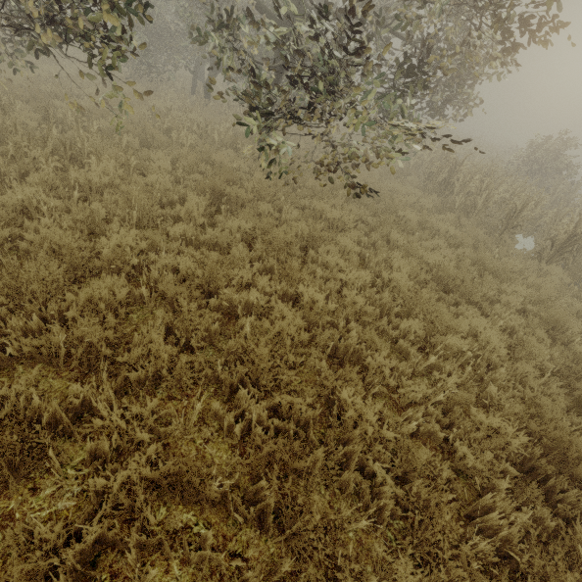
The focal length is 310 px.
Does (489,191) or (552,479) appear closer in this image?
(552,479)

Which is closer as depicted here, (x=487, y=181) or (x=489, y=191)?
(x=489, y=191)

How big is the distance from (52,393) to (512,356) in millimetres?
6683

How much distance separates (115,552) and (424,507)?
2690 millimetres

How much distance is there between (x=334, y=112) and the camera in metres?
5.37

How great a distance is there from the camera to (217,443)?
3.15 m

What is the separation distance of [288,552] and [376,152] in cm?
614

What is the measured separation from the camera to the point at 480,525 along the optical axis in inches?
115

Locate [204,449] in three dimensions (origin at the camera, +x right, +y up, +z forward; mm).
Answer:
(-855, -1563, 3074)

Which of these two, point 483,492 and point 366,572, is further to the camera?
point 483,492

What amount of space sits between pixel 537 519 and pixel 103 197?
7.93m

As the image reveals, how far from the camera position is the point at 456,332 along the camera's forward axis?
517cm

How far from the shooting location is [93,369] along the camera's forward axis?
3.38 meters

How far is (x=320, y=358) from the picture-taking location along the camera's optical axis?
4402mm

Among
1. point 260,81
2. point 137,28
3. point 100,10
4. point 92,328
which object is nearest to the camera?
point 92,328

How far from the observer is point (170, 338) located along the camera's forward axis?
3.54 meters

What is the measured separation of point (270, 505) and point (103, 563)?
4.14 ft

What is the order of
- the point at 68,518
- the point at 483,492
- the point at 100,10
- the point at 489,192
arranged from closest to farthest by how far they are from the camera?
the point at 68,518 < the point at 483,492 < the point at 100,10 < the point at 489,192

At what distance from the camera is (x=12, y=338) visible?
315 centimetres

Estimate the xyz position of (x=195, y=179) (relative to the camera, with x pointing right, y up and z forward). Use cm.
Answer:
(-243, 282, 801)

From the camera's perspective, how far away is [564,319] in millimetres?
6414

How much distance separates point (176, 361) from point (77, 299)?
4.22 feet

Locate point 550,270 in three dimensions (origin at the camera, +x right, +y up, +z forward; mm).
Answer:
(7020, 539, 8499)
